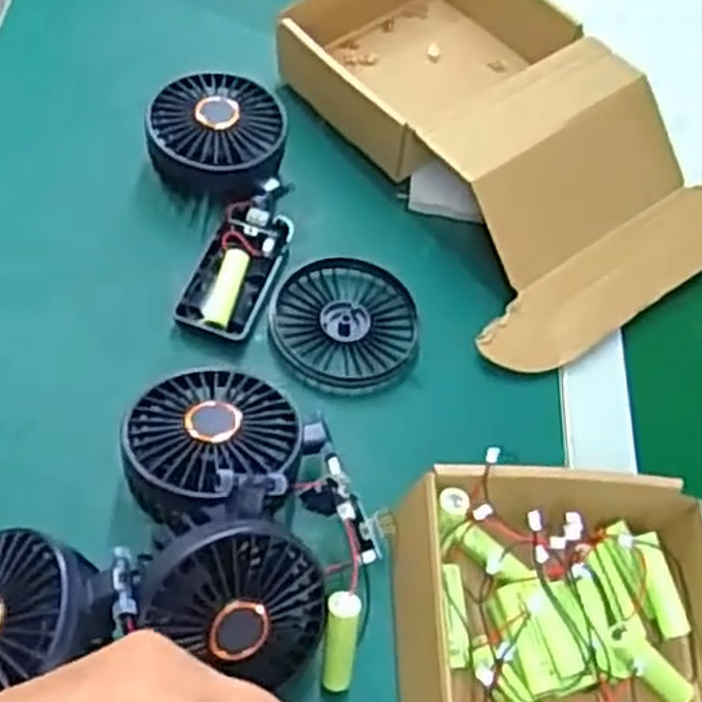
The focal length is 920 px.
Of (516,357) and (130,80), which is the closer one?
(516,357)

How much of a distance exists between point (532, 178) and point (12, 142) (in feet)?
1.095

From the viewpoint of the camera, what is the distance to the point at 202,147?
0.564m

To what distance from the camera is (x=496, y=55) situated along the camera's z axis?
2.213 ft

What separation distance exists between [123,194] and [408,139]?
7.23 inches

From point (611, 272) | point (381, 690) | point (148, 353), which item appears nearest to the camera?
point (381, 690)

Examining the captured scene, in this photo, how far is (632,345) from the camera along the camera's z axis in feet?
2.270

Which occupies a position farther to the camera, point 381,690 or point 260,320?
point 260,320

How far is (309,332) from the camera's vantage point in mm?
540

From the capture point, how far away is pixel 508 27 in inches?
26.89

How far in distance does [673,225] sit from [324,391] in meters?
0.259

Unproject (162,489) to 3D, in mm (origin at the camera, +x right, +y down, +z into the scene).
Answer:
(-87, 64, 426)

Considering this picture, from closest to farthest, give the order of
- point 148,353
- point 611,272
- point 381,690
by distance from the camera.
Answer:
1. point 381,690
2. point 148,353
3. point 611,272

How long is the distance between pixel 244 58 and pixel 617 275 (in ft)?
0.992

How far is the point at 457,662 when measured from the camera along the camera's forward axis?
434 mm

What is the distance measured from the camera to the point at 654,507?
18.21 inches

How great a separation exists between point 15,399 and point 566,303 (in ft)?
1.067

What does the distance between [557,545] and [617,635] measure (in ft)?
0.177

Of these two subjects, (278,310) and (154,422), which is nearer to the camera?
(154,422)

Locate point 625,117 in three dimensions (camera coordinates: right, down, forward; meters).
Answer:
(0.177, -0.150, 0.596)

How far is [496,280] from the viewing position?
0.572 metres

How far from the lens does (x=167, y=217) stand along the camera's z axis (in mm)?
573

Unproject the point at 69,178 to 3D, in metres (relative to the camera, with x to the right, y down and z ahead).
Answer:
(-0.180, -0.110, 0.583)
